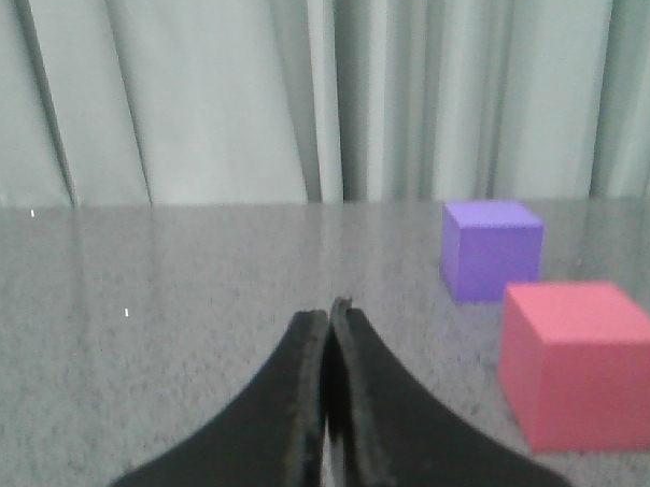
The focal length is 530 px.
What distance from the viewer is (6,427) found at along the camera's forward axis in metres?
0.285

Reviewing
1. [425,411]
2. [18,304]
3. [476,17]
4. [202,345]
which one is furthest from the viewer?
[476,17]

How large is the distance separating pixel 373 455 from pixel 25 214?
693mm

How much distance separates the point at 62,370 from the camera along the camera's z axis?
0.333m

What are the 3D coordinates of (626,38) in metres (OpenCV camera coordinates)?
(0.355, -0.242, 0.614)

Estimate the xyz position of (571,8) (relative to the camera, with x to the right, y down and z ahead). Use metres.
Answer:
(0.278, -0.265, 0.587)

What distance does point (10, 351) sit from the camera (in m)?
0.356

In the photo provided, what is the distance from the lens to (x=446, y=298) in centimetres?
41.2

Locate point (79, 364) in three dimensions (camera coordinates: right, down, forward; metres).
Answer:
(-0.155, 0.076, 0.339)

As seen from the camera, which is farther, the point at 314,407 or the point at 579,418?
the point at 579,418

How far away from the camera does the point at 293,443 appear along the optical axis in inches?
2.55

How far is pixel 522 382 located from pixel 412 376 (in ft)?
0.702

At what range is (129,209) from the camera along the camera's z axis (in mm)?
656

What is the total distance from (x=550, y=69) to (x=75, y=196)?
59.7 centimetres

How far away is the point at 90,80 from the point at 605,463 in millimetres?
604

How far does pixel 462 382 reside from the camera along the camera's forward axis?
0.312 metres

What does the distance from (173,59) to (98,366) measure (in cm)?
40.8

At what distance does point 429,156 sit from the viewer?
678 millimetres

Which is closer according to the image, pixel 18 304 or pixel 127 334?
pixel 127 334

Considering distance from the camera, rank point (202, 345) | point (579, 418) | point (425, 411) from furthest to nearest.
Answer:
point (202, 345), point (579, 418), point (425, 411)

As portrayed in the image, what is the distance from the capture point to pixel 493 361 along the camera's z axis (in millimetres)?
331

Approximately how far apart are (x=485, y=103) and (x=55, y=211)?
0.551 metres

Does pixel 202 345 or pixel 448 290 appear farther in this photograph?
pixel 448 290
